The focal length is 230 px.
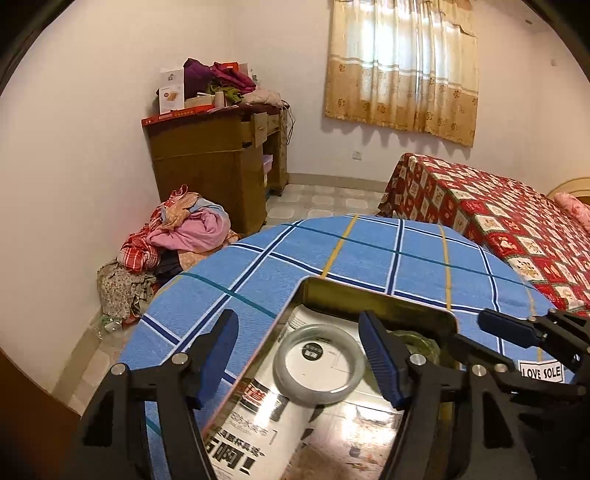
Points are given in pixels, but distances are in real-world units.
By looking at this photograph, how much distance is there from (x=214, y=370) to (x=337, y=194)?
2092 mm

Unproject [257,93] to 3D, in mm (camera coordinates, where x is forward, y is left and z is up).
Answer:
(1192, 263, 1044)

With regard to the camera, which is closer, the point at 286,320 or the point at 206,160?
the point at 286,320

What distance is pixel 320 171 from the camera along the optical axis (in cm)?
214.1

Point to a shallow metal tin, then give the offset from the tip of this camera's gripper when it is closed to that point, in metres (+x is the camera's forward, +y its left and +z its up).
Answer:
[376, 301], offset (0.060, -0.070, -0.007)

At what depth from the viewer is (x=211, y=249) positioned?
1029 mm

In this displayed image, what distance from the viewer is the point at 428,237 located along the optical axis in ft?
1.072

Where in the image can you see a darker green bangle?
[419,342]

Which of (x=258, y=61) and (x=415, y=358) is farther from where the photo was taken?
(x=258, y=61)

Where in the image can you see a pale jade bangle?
(320,361)

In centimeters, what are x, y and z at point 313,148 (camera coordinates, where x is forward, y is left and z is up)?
(200.6, -15.7, 101.3)

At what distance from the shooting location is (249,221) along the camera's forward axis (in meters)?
1.245

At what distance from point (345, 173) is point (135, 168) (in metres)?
1.831

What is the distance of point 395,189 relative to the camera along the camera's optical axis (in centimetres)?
130.7

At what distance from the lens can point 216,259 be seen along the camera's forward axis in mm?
276

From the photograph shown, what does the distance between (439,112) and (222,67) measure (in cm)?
182.4

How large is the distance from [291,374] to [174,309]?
135 millimetres

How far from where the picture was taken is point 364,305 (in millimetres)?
198

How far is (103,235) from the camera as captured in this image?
0.772 meters

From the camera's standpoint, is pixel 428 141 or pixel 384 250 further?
pixel 428 141
